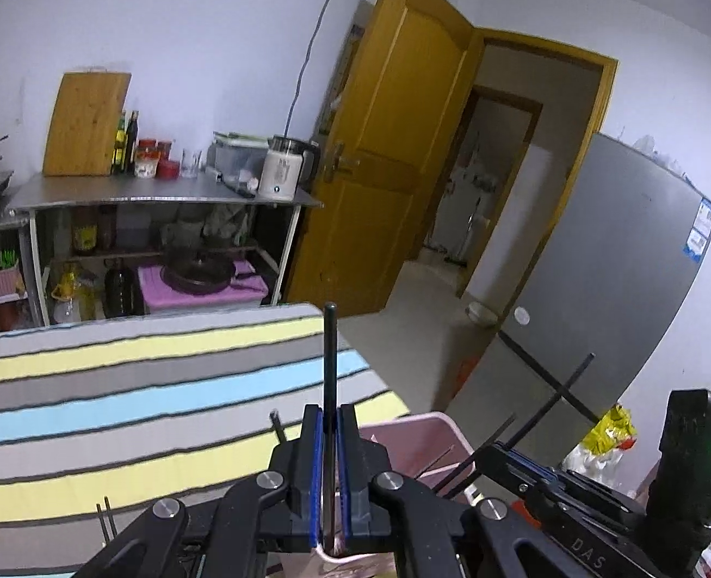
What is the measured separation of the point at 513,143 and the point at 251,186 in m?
2.899

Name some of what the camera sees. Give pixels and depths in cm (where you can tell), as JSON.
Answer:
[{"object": "black chopstick", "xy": [329, 361]}, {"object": "striped tablecloth", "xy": [64, 410], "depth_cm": 26.1}, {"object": "grey fridge", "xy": [608, 301], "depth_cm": 78.9}, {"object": "pink utensil holder", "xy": [423, 437], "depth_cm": 28.5}, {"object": "metal shelf", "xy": [162, 197], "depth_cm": 92.8}, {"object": "yellow door", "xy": [390, 154], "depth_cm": 157.7}]

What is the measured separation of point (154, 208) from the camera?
48.33 inches

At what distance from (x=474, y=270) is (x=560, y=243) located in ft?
7.080

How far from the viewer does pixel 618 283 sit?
0.763 metres

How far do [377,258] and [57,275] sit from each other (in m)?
1.685

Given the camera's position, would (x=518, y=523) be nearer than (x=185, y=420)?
Yes

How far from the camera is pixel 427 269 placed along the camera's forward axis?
3474 millimetres

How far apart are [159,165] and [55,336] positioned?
41.12 inches

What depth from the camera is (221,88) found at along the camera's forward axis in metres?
1.218

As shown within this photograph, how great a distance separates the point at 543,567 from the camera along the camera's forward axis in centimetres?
4.3

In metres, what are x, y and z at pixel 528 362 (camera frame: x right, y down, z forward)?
(0.584, 0.229, 0.995)

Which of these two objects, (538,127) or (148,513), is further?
(538,127)

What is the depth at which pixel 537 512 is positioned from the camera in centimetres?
11.9

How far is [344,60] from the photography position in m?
1.477

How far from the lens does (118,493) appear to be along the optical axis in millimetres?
218

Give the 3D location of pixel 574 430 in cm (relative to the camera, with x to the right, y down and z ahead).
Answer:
(72.9, 43.4, 85.0)

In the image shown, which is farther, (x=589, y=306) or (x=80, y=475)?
(x=589, y=306)
